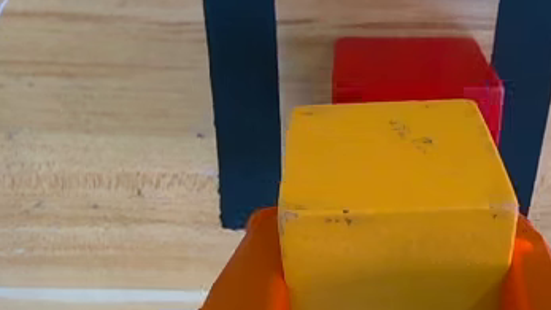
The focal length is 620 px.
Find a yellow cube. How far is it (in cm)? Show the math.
Pixel: (399, 204)
Endpoints: (280, 236), (513, 229)
Apparent size = sqrt((513 - 280)**2 + (236 - 229)**2) = 233 px
True size ~ 4.2 cm
Distance from the camera = focal length * true size / apparent size = 620 * 4.2 / 233 = 11.2 cm
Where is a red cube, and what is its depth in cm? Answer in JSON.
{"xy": [373, 69], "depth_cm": 15.6}
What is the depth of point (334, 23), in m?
0.175
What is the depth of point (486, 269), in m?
0.118
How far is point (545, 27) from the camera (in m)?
0.176
